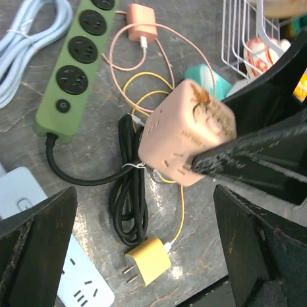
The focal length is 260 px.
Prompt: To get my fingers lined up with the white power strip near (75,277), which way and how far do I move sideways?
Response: Left 72 millimeters.

